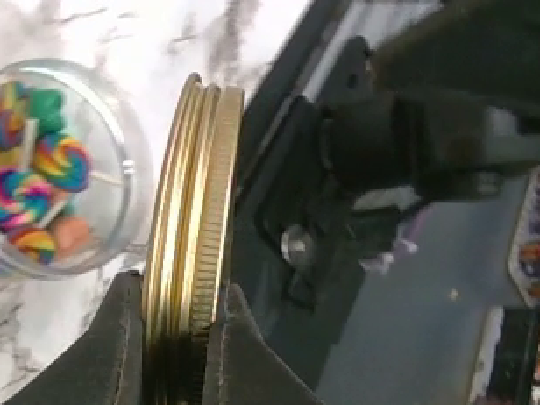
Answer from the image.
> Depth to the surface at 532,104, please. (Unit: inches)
7.2 inches.
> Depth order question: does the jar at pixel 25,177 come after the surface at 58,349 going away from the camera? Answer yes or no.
No.
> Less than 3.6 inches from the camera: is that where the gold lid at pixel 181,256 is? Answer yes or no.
No.
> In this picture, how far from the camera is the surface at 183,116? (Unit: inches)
5.1 inches.
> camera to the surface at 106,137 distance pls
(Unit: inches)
11.6 inches.
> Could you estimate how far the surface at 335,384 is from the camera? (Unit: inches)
18.5 inches.
